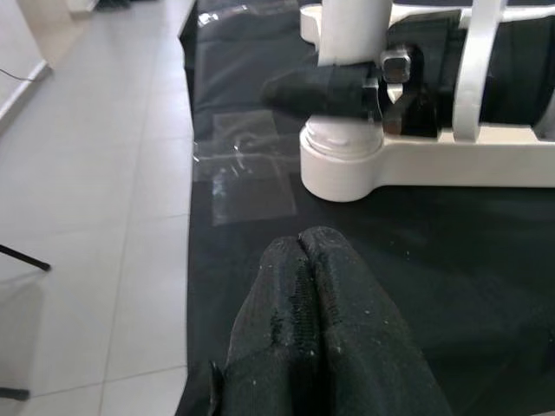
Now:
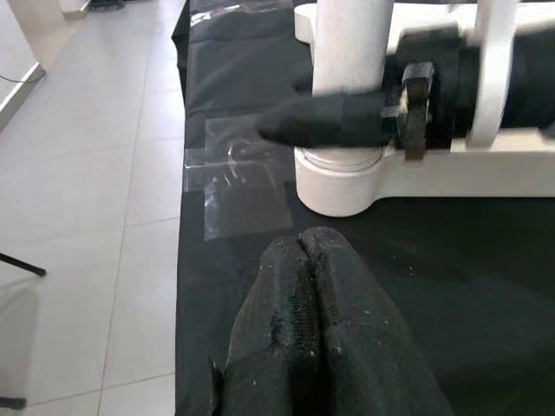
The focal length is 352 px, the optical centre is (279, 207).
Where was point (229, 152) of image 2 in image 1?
[236, 146]
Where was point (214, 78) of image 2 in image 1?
[222, 76]
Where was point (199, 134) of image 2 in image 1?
[207, 128]
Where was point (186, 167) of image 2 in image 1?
[194, 159]
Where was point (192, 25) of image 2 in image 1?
[200, 26]
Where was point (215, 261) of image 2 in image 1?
[223, 244]
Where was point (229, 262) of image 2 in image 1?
[236, 245]
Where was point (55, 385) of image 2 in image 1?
[58, 377]
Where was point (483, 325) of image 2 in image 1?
[474, 306]
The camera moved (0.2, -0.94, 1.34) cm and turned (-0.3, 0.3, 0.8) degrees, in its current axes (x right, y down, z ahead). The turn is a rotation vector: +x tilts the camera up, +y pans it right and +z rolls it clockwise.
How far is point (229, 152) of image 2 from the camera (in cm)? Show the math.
Match in image 1: (236, 146)
Lens distortion: small
Corrected for the turn = (236, 146) rotated by (0.3, -0.3, -0.8) degrees = (233, 145)
Disparity in y = 145 - 152 = -7 px, too small to triangulate
Estimated depth ~ 29.8 cm
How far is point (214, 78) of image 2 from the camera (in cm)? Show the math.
Match in image 1: (222, 76)
Lens distortion: small
Corrected for the turn = (222, 76) rotated by (0.3, -0.3, -0.8) degrees = (218, 75)
Disparity in x = 218 - 214 = 4 px, too small to triangulate
Estimated depth ~ 39.6 cm
